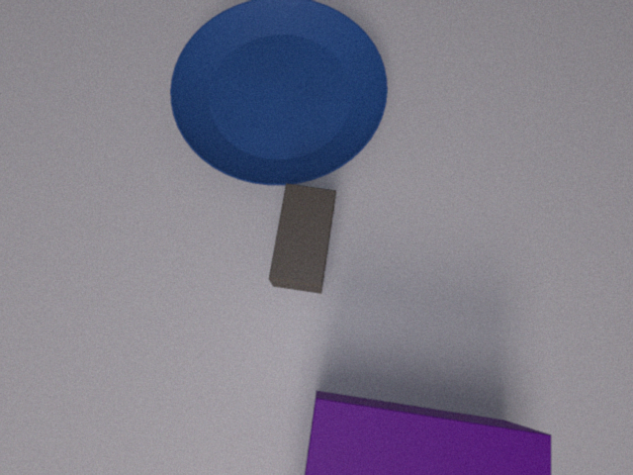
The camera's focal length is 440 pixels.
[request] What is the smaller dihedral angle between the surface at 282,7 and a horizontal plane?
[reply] About 29°.
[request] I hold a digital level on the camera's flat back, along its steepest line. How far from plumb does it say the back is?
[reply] About 74°.
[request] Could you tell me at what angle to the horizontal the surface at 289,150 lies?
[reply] About 0°.
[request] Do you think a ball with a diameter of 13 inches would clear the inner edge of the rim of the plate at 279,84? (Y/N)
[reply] N.
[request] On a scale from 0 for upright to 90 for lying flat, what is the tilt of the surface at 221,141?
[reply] About 69°.
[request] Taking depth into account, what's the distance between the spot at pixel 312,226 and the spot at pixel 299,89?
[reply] About 5 inches.
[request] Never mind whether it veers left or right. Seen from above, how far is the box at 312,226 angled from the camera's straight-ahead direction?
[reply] About 9°.
